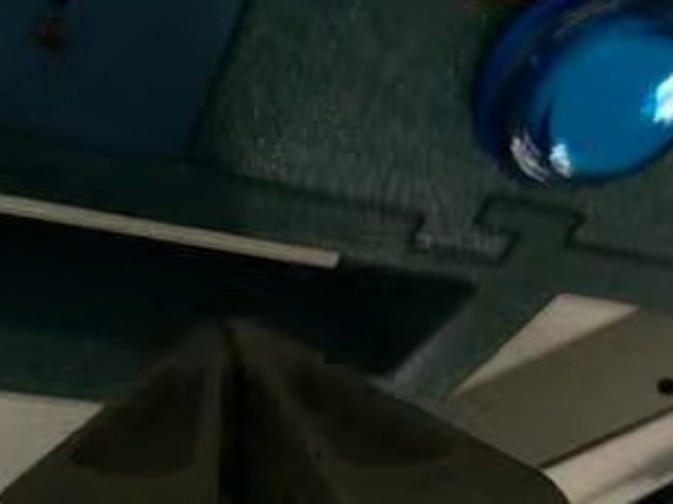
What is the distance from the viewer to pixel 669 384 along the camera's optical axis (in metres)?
0.435

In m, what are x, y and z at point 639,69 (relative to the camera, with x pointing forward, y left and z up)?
(0.122, -0.036, 0.022)

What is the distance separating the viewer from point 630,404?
16.94 inches

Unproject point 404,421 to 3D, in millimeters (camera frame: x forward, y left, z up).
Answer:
(105, -7, -18)

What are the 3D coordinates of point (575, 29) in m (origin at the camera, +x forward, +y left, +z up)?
(0.118, -0.028, 0.027)

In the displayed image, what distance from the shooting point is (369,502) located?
8.8 cm

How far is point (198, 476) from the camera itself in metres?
0.090

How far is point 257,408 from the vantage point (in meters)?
0.120

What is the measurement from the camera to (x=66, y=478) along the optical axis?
0.282 feet

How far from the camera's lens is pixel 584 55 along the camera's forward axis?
0.119 meters

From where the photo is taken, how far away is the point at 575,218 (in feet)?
0.516

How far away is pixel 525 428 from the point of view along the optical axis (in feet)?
1.389
